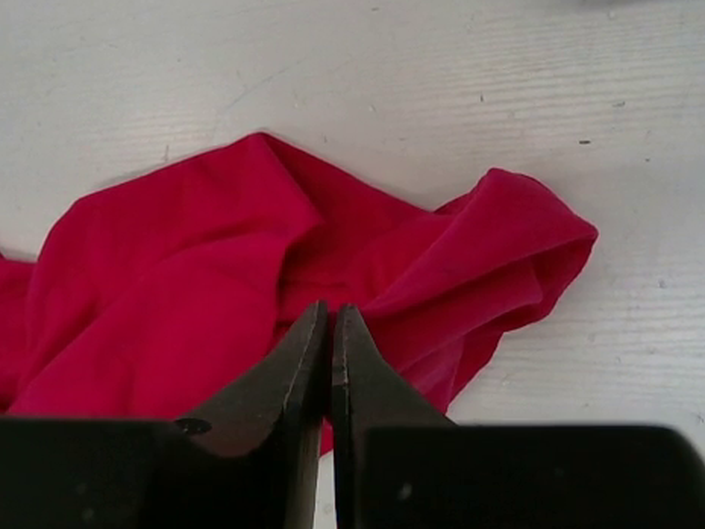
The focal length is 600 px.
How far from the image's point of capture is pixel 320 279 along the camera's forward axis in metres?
0.295

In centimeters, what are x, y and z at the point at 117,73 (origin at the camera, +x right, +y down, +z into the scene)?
(-13.7, -11.1, 34.3)

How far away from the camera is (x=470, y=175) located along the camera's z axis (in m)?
0.289

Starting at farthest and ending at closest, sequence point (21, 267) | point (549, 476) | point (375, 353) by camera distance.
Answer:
point (21, 267) > point (375, 353) > point (549, 476)

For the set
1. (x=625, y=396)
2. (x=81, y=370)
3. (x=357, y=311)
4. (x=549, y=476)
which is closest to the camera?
(x=549, y=476)

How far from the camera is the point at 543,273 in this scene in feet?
0.777

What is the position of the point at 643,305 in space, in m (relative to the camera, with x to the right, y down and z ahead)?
(0.136, 0.019, 0.275)

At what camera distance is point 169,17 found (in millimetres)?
326

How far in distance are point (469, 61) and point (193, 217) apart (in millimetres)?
165

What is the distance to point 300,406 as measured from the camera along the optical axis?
8.7 centimetres

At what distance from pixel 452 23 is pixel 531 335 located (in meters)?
0.156

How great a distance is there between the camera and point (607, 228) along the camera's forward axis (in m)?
0.273

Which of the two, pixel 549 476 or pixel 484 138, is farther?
pixel 484 138

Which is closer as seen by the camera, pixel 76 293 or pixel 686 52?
pixel 686 52

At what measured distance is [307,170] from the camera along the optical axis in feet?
1.006

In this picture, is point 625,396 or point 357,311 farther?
point 625,396

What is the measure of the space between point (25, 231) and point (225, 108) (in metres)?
0.171

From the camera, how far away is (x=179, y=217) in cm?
32.6

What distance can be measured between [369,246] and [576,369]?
4.66 inches

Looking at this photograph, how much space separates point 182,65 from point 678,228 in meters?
0.267

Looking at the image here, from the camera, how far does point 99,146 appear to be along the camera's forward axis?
357 mm

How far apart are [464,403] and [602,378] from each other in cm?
7.0

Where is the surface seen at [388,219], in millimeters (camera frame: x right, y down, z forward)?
(18, -23, 295)
